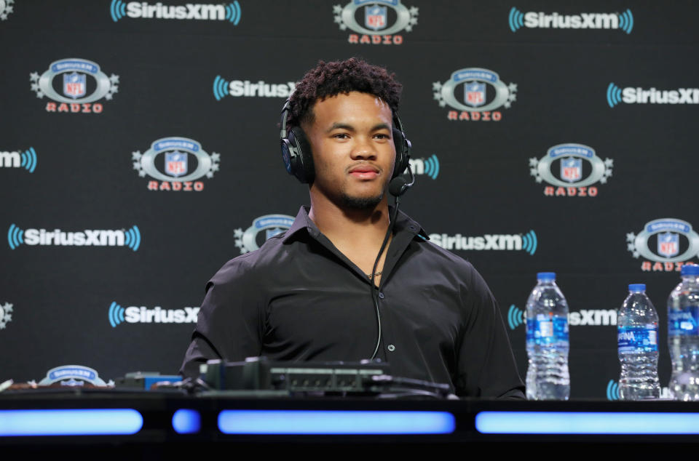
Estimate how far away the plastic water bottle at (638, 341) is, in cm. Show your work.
Edge pixels: (637, 284), (639, 399)
Actual size ≈ 39.2 cm
Size in pixels = √((639 − 637)² + (399 − 284)²) = 115 px
Focal length ≈ 1670 px
Depth = focal length × actual size ÷ size in pixels = 1670 × 39.2 ÷ 115 = 569.3 cm
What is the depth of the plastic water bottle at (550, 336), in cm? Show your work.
Edge pixels: (548, 272), (547, 399)
Actual size ≈ 38.8 cm
Size in pixels = √((548 − 547)² + (399 − 272)²) = 127 px
Depth = focal length × actual size ÷ size in pixels = 1670 × 38.8 ÷ 127 = 510.2 cm
